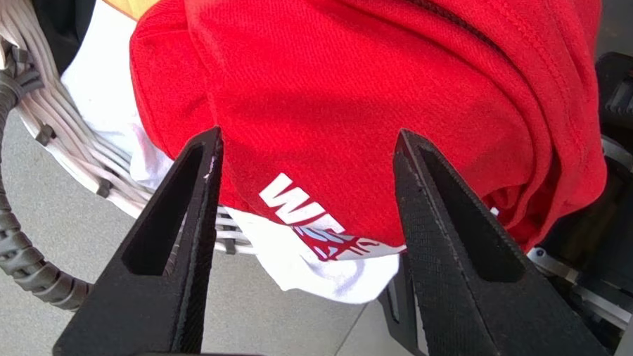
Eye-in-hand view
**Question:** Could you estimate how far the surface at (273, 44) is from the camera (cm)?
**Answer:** 16.1 centimetres.

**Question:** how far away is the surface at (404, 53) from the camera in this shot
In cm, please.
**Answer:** 16.9 centimetres.

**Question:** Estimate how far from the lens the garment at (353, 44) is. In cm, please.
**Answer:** 16.4 centimetres.

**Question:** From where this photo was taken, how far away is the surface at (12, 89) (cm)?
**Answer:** 18.8 centimetres.

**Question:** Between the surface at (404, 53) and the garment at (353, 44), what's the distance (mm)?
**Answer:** 19 millimetres.

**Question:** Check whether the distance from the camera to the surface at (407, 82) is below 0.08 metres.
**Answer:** No.

